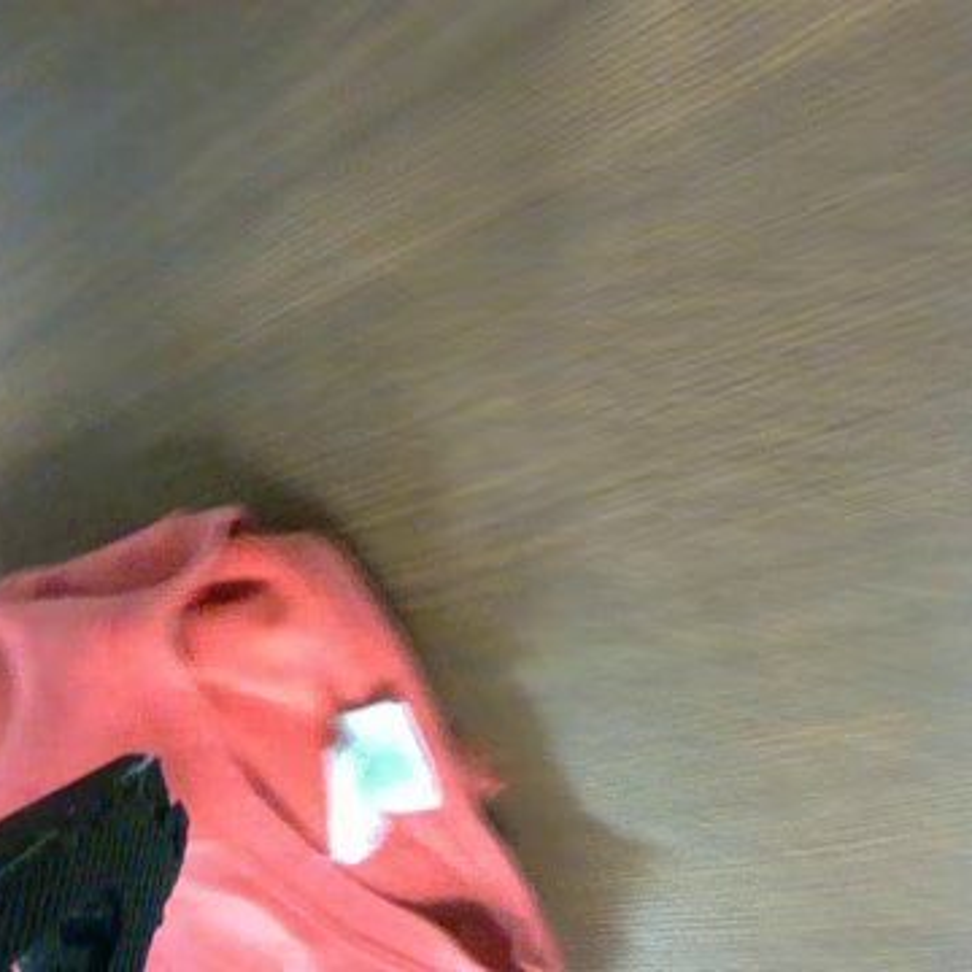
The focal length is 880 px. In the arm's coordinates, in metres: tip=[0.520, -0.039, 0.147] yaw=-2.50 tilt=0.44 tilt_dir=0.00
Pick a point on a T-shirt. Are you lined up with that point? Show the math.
T-shirt: pixel (184, 730)
Spot straight below the gripper: (785, 522)
Gap right in the picture ≈ -0.159 m
Gap up in the picture ≈ -0.063 m
Picture right, in the arm's axes = (cos(yaw), sin(yaw)) = (cos(-2.50), sin(-2.50)) = (-0.801, -0.598)
Picture up, in the arm's axes = (-sin(yaw), cos(yaw)) = (0.598, -0.801)
Move = gap right × picture right + gap up × picture up = -0.159 × (-0.801, -0.598) + (-0.063) × (0.598, -0.801) = (0.090, 0.146) m
Target = tip + move = (0.520, -0.039) + (0.090, 0.146) = (0.610, 0.107) m
Length of the move = √(0.090² + 0.146²) = 0.172 m
Lined up (within 0.02 m)? 0.172 ≥ 0.02, so no
